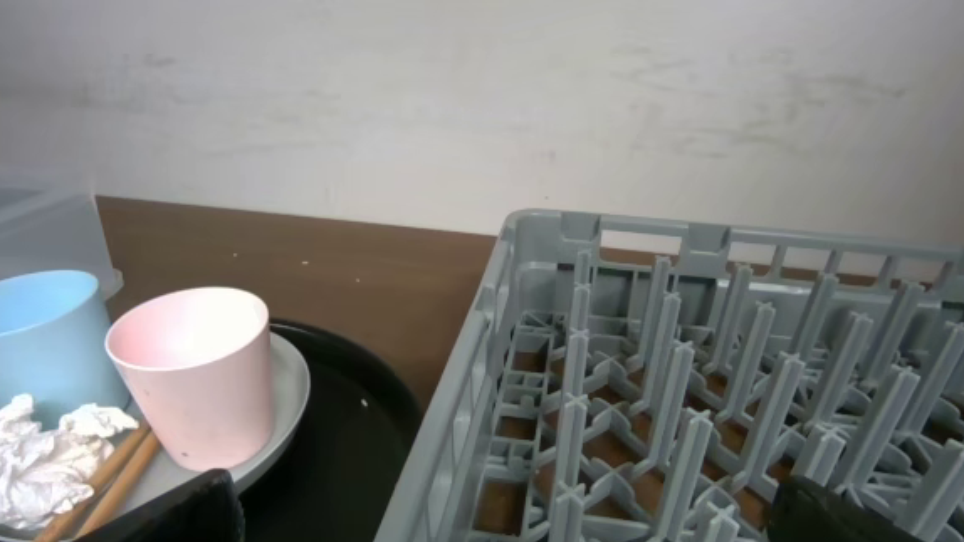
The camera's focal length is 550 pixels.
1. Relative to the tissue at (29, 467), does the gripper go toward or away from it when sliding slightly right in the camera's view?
away from
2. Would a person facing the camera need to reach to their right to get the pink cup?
yes
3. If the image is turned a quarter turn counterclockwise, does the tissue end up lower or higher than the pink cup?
lower
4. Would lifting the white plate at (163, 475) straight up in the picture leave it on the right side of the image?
no
